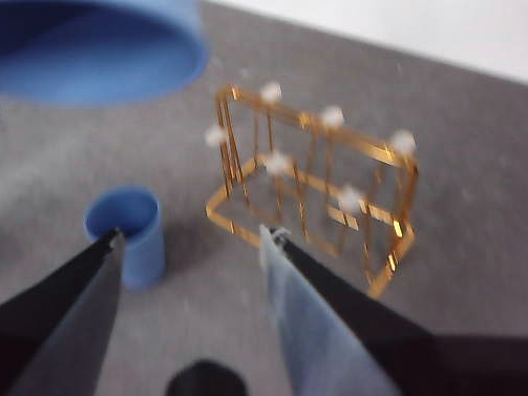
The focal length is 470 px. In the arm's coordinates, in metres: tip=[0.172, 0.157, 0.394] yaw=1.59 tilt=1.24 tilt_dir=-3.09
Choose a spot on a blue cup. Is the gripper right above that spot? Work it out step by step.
Blue cup: at (127, 208)
Going straight down, the gripper lands: below the picture
Offset right in the picture ≈ -0.108 m
Offset up in the picture ≈ 0.295 m
Picture right, in the arm's axes = (cos(yaw), sin(yaw)) = (cos(1.59), sin(1.59)) = (-0.019, 1.000)
Picture up, in the arm's axes = (-sin(yaw), cos(yaw)) = (-1.000, -0.019)
Move = offset right × picture right + offset up × picture up = -0.108 × (-0.019, 1.000) + 0.295 × (-1.000, -0.019) = (-0.293, -0.114) m
New position = tip + move = (0.172, 0.157) + (-0.293, -0.114) = (-0.121, 0.043) m
Distance to move = √((-0.293)² + (-0.114)²) = 0.314 m
Lined up (within 0.02 m)? 0.314 ≥ 0.02, so no
